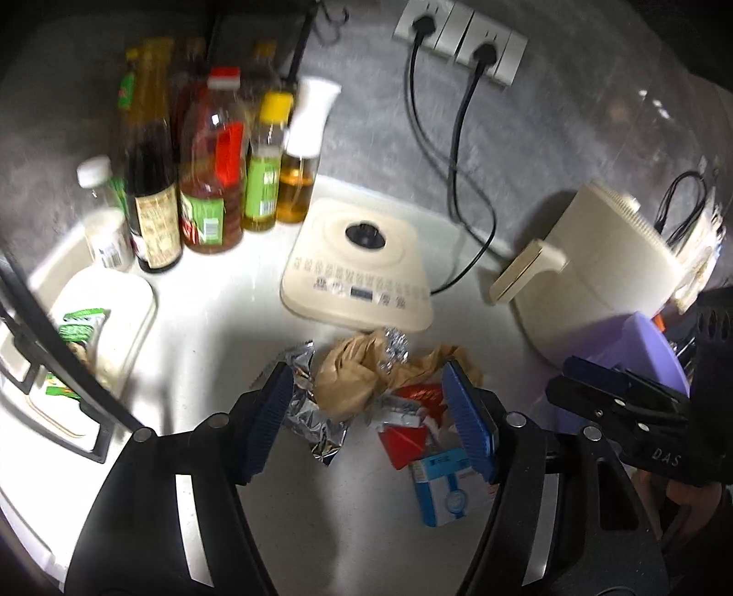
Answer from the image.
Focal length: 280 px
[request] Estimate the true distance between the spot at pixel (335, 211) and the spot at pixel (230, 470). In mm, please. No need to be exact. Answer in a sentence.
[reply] That's roughly 384 mm.
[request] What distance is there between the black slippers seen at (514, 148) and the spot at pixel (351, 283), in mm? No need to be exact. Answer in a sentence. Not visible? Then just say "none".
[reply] none
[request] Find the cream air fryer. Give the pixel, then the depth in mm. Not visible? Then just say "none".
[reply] (596, 275), 273 mm
